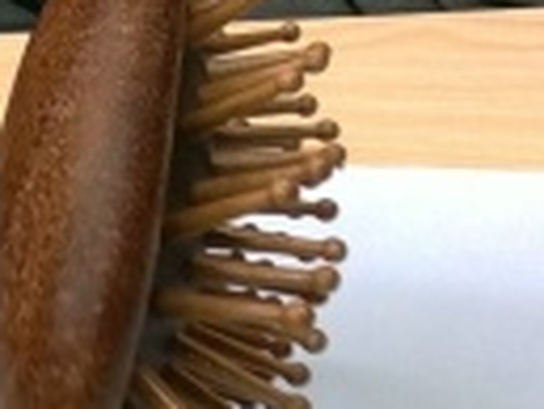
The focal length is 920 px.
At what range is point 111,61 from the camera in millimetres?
90

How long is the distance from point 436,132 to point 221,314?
285mm

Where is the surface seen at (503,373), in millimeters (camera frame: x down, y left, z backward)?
(48, -64, -277)

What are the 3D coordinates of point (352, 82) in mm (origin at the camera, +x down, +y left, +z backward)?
(-51, -31, -395)

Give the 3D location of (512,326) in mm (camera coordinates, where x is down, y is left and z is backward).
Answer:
(36, -68, -286)

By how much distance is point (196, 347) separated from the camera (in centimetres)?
9.7

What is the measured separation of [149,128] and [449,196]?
0.799ft

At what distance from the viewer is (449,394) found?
27.8cm

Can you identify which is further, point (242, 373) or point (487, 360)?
point (487, 360)

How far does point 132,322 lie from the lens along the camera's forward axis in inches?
3.19

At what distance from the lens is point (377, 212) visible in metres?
0.33

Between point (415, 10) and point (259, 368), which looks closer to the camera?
point (259, 368)

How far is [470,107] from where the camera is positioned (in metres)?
0.37

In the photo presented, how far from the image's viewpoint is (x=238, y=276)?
0.10 metres

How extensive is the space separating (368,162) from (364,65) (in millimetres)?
55

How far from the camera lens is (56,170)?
8.5 centimetres

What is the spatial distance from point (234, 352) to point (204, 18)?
0.143 ft

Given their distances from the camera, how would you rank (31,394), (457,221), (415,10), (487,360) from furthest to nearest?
(415,10) → (457,221) → (487,360) → (31,394)

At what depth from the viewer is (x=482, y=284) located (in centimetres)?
29.7

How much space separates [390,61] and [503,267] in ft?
0.42

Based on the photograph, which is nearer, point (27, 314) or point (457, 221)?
point (27, 314)

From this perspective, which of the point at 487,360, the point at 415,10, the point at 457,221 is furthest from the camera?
the point at 415,10
